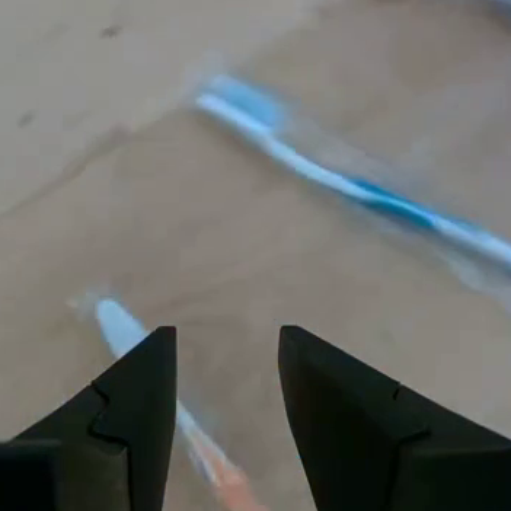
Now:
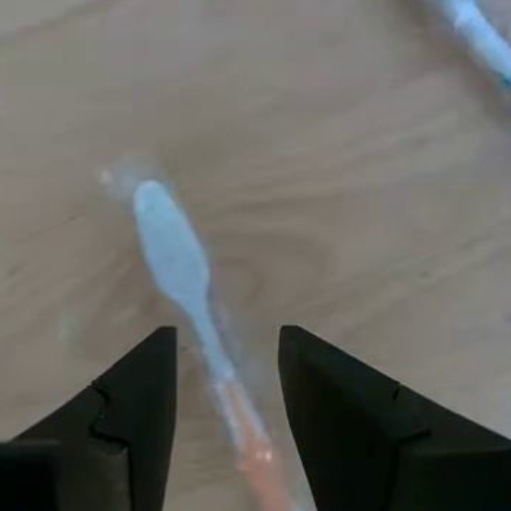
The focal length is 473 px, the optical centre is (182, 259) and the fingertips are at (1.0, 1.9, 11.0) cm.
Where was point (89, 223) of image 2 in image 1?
[65, 338]
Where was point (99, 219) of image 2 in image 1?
[72, 334]
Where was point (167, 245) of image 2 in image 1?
[127, 342]
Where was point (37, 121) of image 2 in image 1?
[16, 276]
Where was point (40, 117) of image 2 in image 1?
[18, 272]
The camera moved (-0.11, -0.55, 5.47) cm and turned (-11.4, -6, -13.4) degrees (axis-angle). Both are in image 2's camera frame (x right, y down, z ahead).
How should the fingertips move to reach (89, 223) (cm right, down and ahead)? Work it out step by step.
In image 1: (65, 338)
Lens distortion: small
With the camera's turn undone = (65, 338) rotated by (11.4, 6, 13.4) degrees = (113, 221)
Disparity in x = 113 - 89 = 24 px
Pixels from centre = 113 - 182 = -69 px
Depth = (focal length × move right - pixels from centre × move ahead) / disparity = (473 × (-0.11) - (-69) × 5.47) / 24 = (-52.03 - (-377.43)) / 24 = 325.4 / 24 = 13.6 cm
Right of the camera = (x - centre x) × depth / focal length = (89 - 182) × 13.6 / 473 = -2.7 cm
Down from the camera = (y - centre y) × depth / focal length = (223 - 259) × 13.6 / 473 = -1.0 cm
Offset = (right, down, depth) - fingertips = (-2.7, -1.0, 13.6) - (1.0, 1.9, 11.0) = (-3.7, -2.9, 2.6) cm
Between the fingers? no
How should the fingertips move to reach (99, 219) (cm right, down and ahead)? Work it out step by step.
In image 1: (72, 334)
Lens distortion: small
With the camera's turn undone = (72, 334) rotated by (11.4, 6, 13.4) degrees = (120, 218)
Disparity in x = 120 - 99 = 21 px
Pixels from centre = 120 - 182 = -62 px
Depth = (focal length × move right - pixels from centre × move ahead) / disparity = (473 × (-0.11) - (-62) × 5.47) / 21 = (-52.03 - (-339.14)) / 21 = 287.11 / 21 = 13.7 cm
Right of the camera = (x - centre x) × depth / focal length = (99 - 182) × 13.7 / 473 = -2.4 cm
Down from the camera = (y - centre y) × depth / focal length = (219 - 259) × 13.7 / 473 = -1.2 cm
Offset = (right, down, depth) - fingertips = (-2.4, -1.2, 13.7) - (1.0, 1.9, 11.0) = (-3.4, -3.1, 2.7) cm
Between the fingers? no
